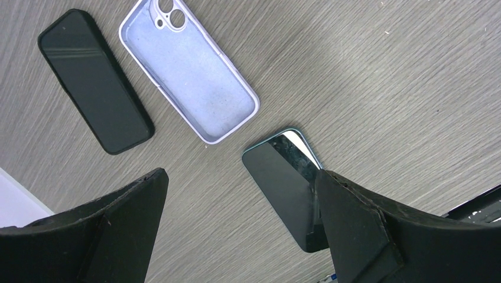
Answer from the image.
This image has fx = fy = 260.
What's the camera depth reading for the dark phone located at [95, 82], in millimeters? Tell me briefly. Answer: 278 mm, roughly.
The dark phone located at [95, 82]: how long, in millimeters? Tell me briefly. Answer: Best guess, 152 mm.
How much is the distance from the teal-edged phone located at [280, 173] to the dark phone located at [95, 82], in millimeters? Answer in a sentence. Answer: That's roughly 225 mm.
